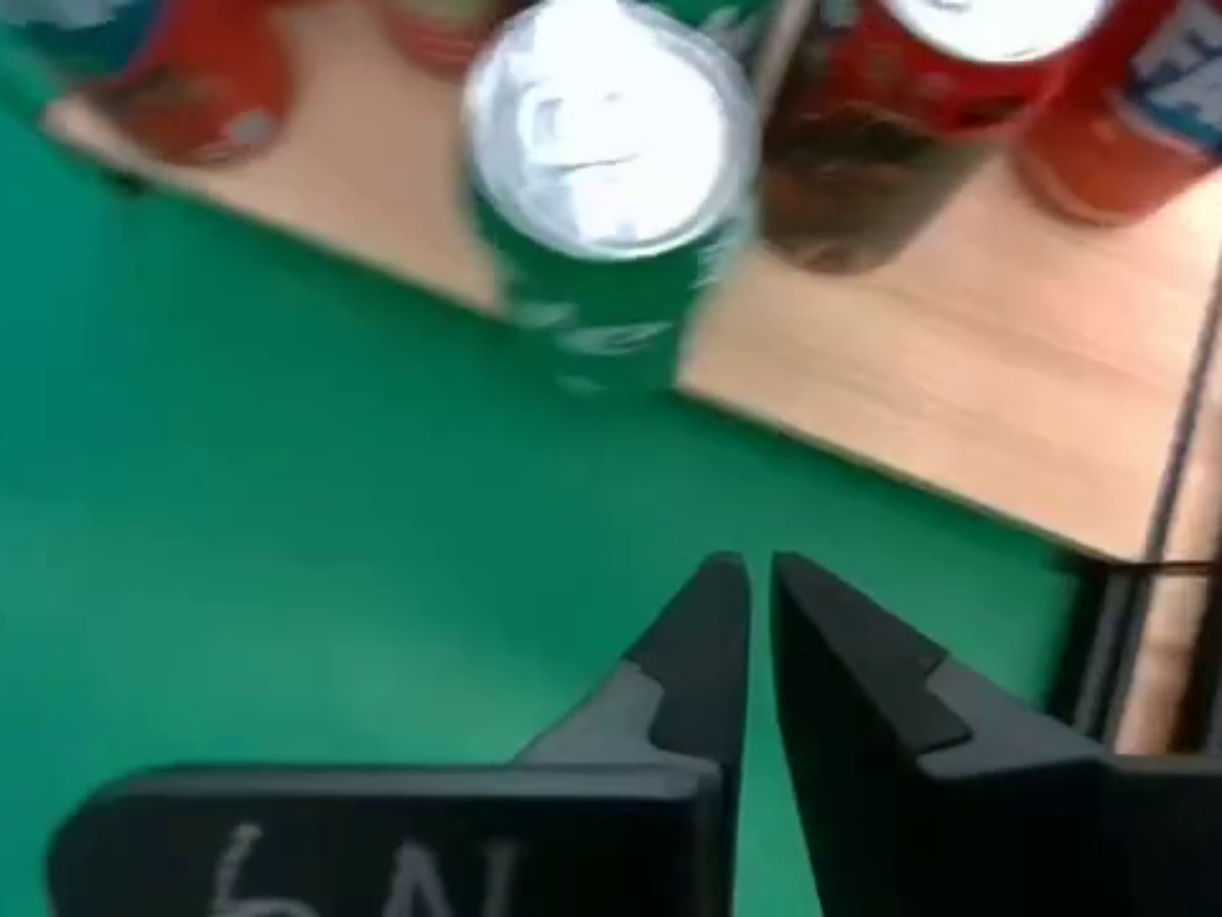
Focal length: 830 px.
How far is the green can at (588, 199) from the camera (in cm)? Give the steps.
Physical size ≈ 5.5 cm
Opposite edges: (472, 199), (747, 199)
Size in pixels = 747 − 472 = 275 px
Distance = focal length × physical size / size in pixels = 830 × 5.5 / 275 = 16.6 cm
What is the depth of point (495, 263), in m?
0.183
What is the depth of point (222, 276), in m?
0.311
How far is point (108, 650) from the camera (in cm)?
29.0
